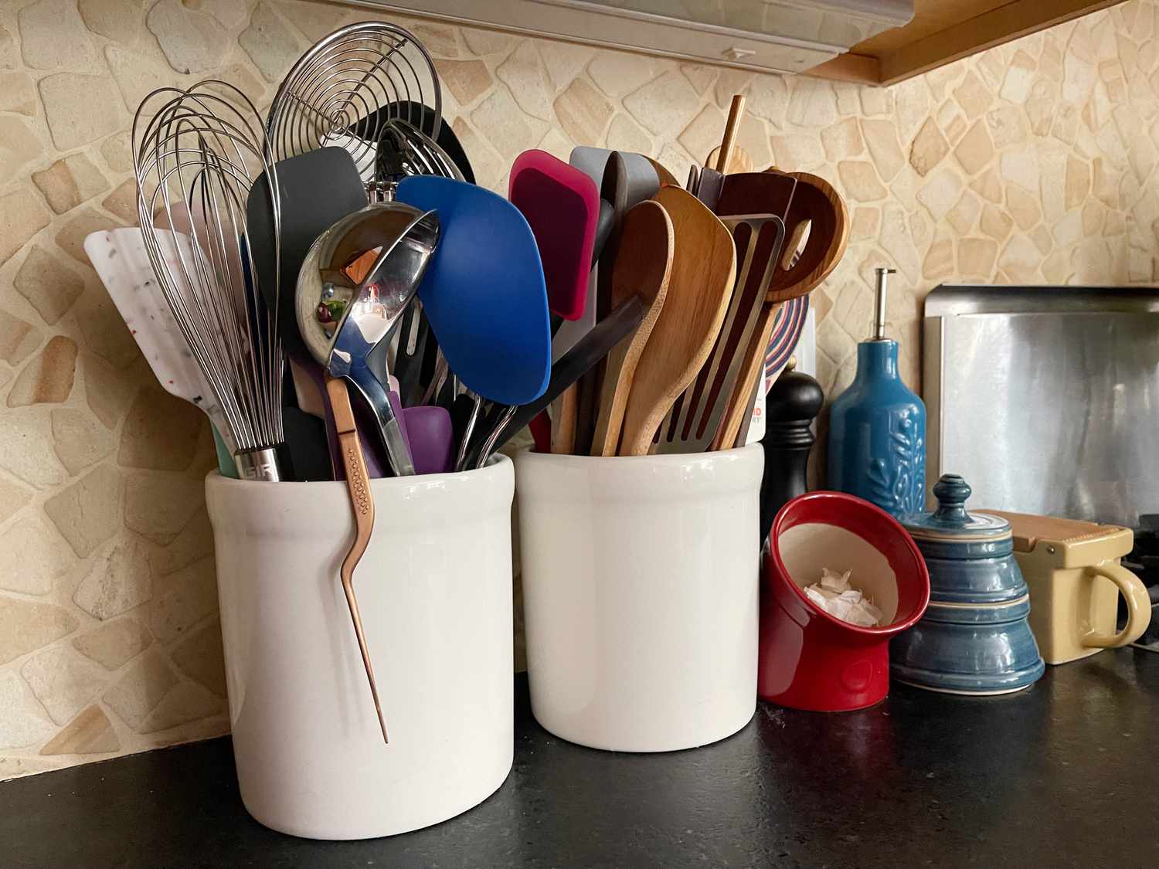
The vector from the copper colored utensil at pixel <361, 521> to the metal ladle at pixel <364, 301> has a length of 10cm.
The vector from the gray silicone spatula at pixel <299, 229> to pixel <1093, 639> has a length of 60cm.
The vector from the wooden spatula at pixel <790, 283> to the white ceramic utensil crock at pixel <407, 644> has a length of 30cm.
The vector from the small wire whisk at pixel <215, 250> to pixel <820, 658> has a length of 43cm.
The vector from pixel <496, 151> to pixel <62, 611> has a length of 39cm.
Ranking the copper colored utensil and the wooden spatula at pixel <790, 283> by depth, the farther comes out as the wooden spatula.
